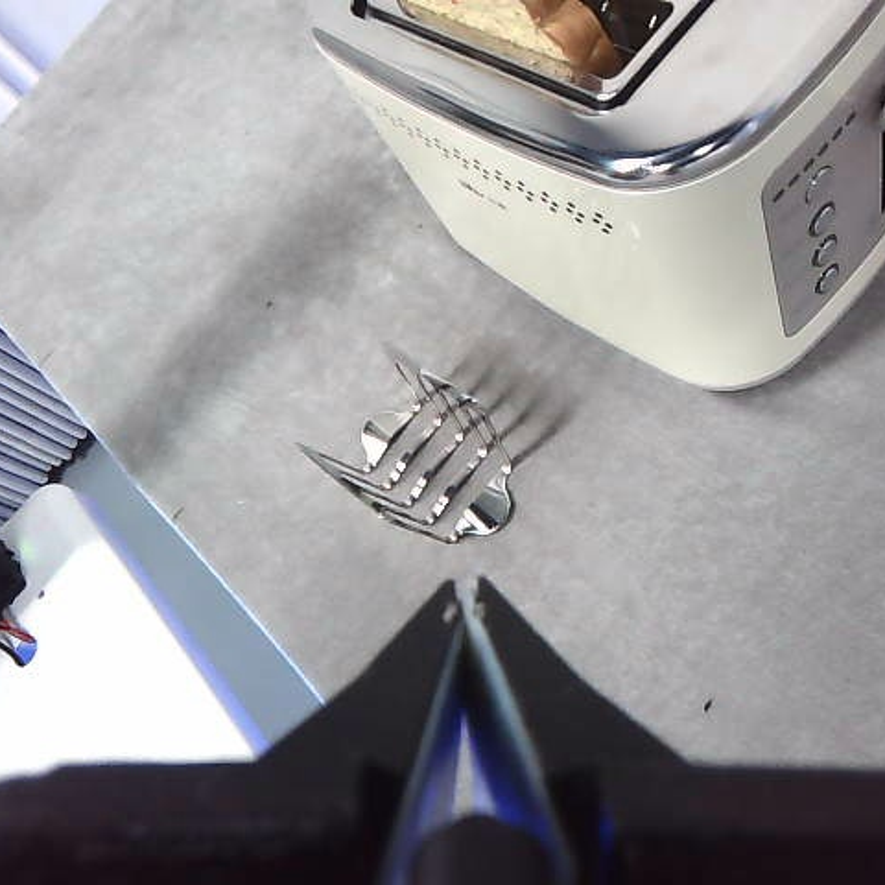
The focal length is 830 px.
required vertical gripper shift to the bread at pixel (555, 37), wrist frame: 9.8 cm up.
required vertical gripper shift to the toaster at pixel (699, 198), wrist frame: 4.7 cm up.
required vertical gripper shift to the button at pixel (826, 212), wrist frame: 3.7 cm up.
